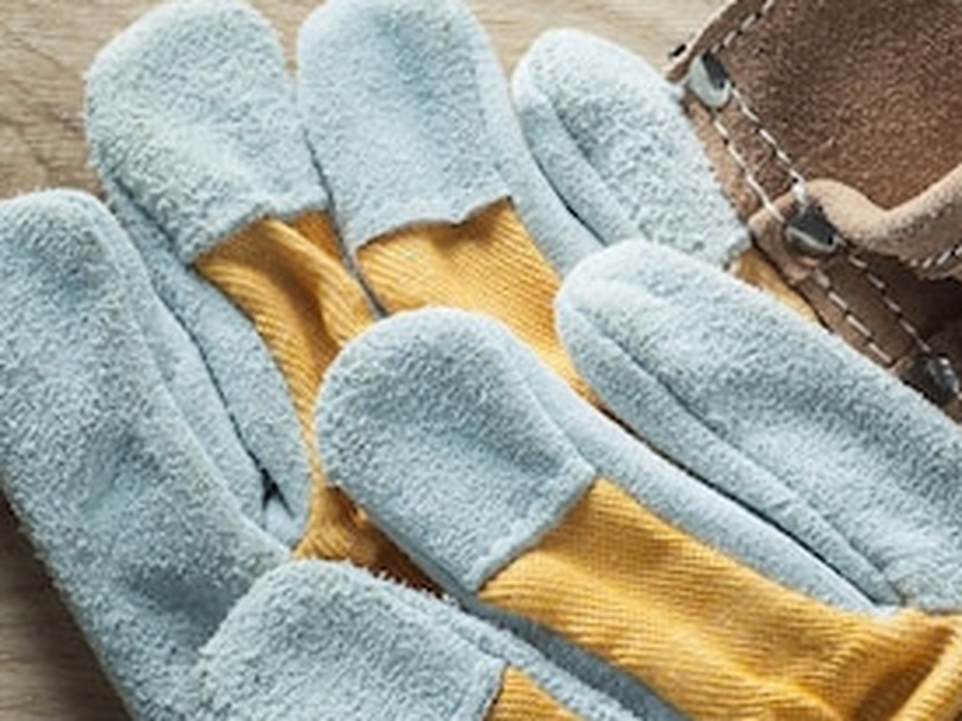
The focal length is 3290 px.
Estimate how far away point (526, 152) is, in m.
0.526
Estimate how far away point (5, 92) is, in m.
0.539
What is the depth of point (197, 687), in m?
0.500
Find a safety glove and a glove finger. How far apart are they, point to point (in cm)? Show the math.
Safety glove: at (271, 288), depth: about 51.9 cm
Glove finger: at (103, 446), depth: about 50.9 cm
Difference across the image: about 3.5 cm
Depth difference = 51.9 - 50.9 = 1.0 cm
Straight-line distance = sqrt(difference across the image^2 + depth difference^2) = sqrt(3.5^2 + 1.0^2) = 3.6 cm
